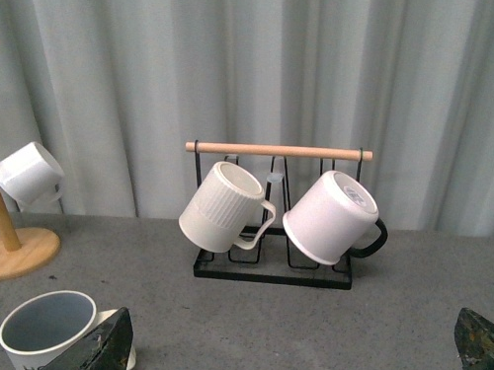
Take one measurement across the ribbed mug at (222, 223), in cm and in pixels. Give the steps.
Actual size ≈ 11.7 cm
Edge pixels: (205, 250), (254, 177)
Size in the image = √((254 − 205)² + (250 − 177)²) = 88 px
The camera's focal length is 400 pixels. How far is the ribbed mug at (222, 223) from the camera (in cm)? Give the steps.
Depth = focal length × actual size ÷ size in the image = 400 × 11.7 ÷ 88 = 53.2 cm
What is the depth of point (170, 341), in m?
0.462
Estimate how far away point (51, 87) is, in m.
0.619
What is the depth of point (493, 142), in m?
0.613
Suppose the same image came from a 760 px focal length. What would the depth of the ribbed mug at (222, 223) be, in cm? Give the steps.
Depth = focal length × actual size ÷ size in the image = 760 × 11.7 ÷ 88 = 101.0 cm
